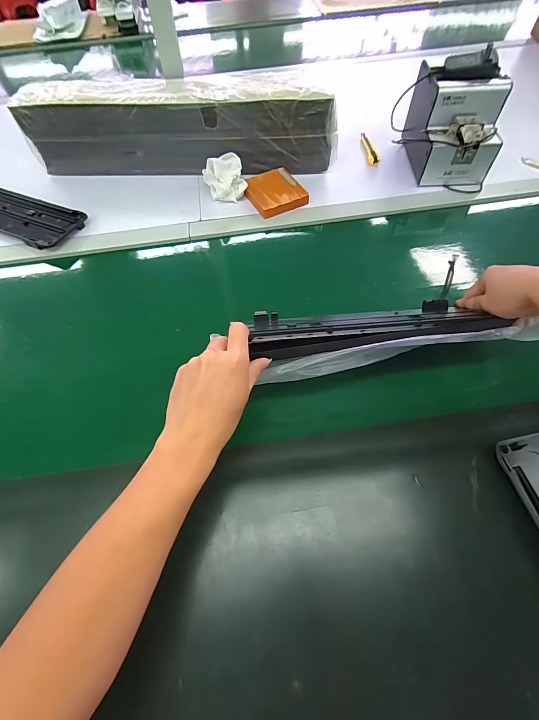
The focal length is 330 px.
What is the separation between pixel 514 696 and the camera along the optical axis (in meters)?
0.283

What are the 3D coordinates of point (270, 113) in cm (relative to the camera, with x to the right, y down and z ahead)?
(0.1, -45.5, 61.7)

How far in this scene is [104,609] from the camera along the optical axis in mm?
243

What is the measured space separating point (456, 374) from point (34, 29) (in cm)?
175.9

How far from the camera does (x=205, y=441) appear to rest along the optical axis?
30.9cm

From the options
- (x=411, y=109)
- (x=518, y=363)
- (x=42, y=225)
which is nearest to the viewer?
(x=518, y=363)

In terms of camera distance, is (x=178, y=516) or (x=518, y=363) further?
(x=518, y=363)

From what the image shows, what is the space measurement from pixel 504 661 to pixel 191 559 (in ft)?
0.974

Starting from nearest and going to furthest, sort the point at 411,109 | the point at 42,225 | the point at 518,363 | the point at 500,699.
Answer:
1. the point at 500,699
2. the point at 518,363
3. the point at 42,225
4. the point at 411,109

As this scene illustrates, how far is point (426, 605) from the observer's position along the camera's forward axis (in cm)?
31.5

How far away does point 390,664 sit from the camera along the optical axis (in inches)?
11.59

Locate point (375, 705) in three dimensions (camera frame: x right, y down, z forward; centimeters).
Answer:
(9.0, 29.5, 28.5)

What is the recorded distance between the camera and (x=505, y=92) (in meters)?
0.572

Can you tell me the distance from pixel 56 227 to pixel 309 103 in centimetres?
52.0

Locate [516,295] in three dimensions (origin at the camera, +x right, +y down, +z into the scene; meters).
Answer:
(0.270, -0.070, 0.366)

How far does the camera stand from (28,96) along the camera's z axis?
2.083 ft

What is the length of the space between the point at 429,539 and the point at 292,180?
2.090 ft

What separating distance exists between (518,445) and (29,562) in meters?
0.552

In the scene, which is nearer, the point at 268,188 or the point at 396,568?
the point at 396,568

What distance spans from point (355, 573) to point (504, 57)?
1542 mm

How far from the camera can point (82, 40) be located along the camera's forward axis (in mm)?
1193

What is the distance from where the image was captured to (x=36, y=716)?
0.200 meters

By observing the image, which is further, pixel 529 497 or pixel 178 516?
pixel 529 497
